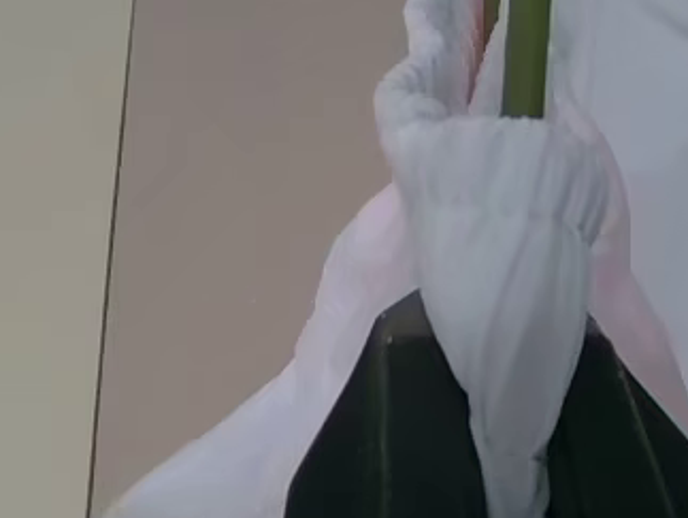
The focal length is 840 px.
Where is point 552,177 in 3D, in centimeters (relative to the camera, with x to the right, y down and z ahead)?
(1.7, -0.6, 6.6)

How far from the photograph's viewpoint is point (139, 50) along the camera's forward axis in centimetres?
39.1

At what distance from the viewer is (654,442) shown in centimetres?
6.3

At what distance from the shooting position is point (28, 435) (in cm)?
32.0

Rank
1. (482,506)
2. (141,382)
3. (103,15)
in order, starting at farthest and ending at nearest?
(103,15) → (141,382) → (482,506)

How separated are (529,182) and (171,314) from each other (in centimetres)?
26.9

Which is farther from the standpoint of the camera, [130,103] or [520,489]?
[130,103]

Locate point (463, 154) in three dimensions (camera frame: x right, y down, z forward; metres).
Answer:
(0.010, -0.008, 0.067)

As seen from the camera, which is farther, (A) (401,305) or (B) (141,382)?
(B) (141,382)

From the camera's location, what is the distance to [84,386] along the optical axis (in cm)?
32.1

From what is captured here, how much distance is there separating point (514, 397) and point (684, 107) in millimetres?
255

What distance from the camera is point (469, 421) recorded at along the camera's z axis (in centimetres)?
6.4

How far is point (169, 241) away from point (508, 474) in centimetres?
28.5

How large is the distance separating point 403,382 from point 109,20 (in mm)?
383

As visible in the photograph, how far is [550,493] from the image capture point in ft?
0.206

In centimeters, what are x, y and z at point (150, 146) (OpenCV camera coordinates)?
(-8.2, -4.8, 36.2)

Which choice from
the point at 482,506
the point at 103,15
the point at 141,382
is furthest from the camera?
the point at 103,15

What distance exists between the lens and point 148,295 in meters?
0.329

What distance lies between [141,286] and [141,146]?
68 mm

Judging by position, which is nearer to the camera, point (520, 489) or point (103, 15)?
point (520, 489)

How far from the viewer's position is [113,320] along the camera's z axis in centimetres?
32.9

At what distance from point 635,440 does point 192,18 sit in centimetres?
36.0

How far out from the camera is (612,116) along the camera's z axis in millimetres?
284
